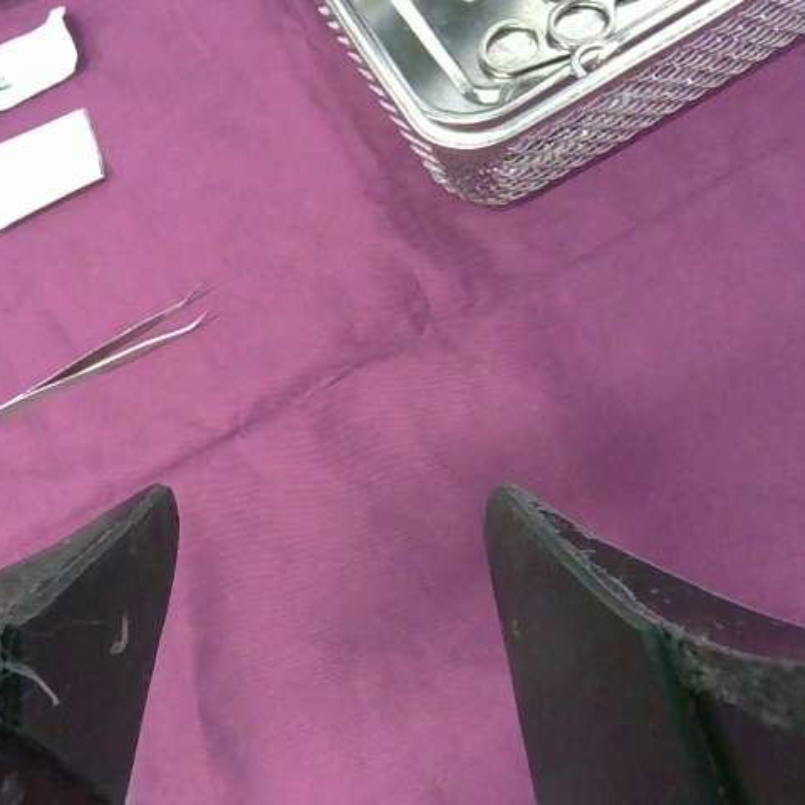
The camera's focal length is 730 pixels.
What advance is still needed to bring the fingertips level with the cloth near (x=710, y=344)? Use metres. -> 0.114 m
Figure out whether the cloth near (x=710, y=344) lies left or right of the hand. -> Right
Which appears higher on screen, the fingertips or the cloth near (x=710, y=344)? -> The cloth near (x=710, y=344)
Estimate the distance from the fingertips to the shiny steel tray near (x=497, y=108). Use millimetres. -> 166 mm
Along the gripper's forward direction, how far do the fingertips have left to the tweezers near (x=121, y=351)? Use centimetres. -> 15.4 cm
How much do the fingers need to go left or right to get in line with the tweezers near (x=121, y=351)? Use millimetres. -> Left: 98 mm
